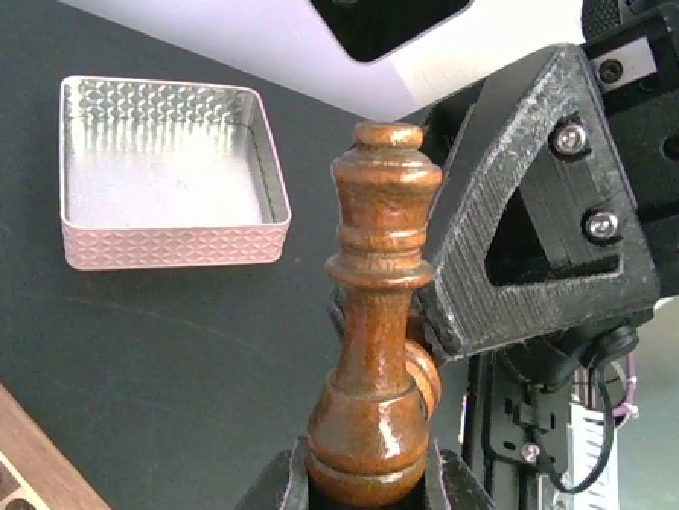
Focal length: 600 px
(1) How far away does the surface at x=542, y=194 sit from the point where this was shot?
[A] 3.6 inches [B] 5.4 inches
Solution: [B] 5.4 inches
(2) Say the depth of the surface at x=238, y=414.
[A] 16.8 inches [B] 32.0 inches
Solution: [A] 16.8 inches
(3) Quick sanity check: the surface at x=606, y=189 more than 8.1 inches out from the camera?
[A] Yes [B] No
Solution: [B] No
(4) Could you tell me how far apart the surface at x=29, y=507 and the surface at x=542, y=194 really are?
[A] 11.8 inches [B] 6.0 inches
Solution: [A] 11.8 inches
(5) Taking the surface at x=392, y=393 as the reference, how far behind it is the surface at x=303, y=166 in depth?
[A] 20.8 inches [B] 37.4 inches [C] 6.4 inches [D] 11.6 inches
Solution: [A] 20.8 inches
(6) Say the depth of the surface at x=615, y=343.
[A] 33.6 inches [B] 16.0 inches [C] 23.2 inches
Solution: [B] 16.0 inches
(7) Distance, the surface at x=392, y=393 to the surface at x=606, y=189?
[A] 3.3 inches [B] 6.4 inches [C] 1.7 inches [D] 12.3 inches
Solution: [A] 3.3 inches
(8) What's the depth to the surface at x=29, y=507?
[A] 11.9 inches [B] 6.4 inches [C] 3.4 inches
Solution: [A] 11.9 inches
